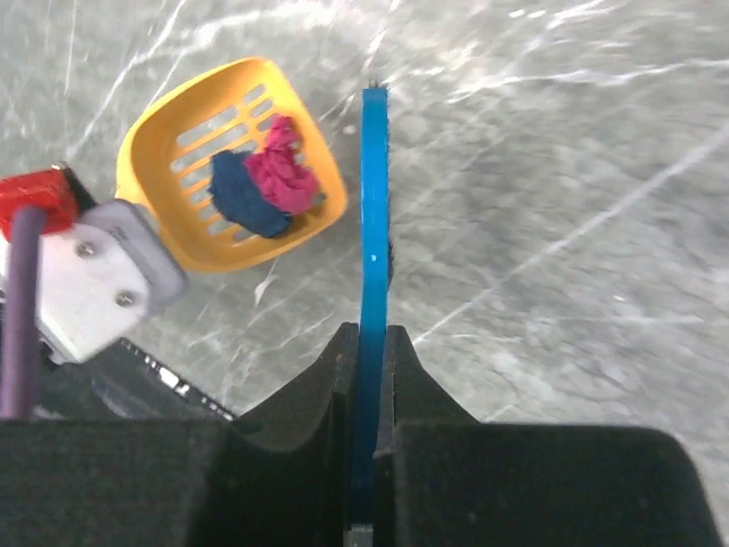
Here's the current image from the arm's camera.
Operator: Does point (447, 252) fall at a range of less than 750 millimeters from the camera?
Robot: Yes
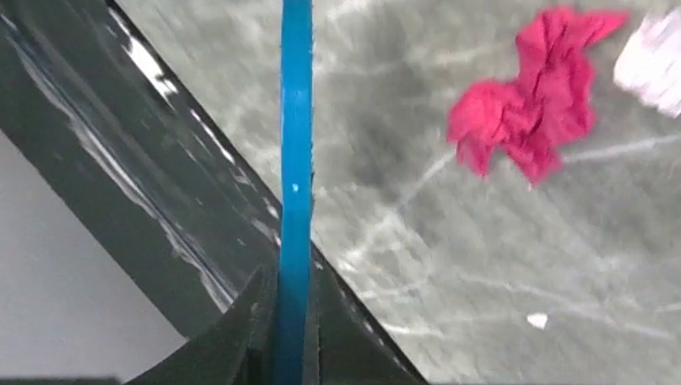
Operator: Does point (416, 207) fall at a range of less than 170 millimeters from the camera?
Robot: No
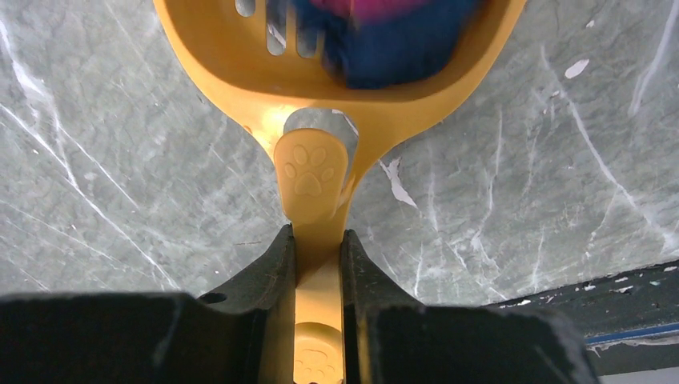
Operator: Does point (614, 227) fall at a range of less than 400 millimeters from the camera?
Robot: Yes
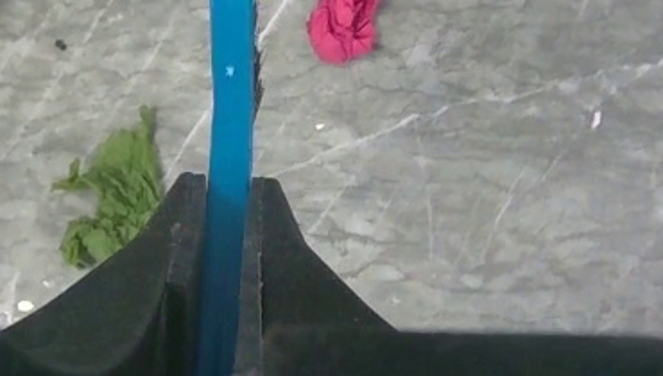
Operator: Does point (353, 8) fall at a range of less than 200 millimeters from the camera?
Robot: No
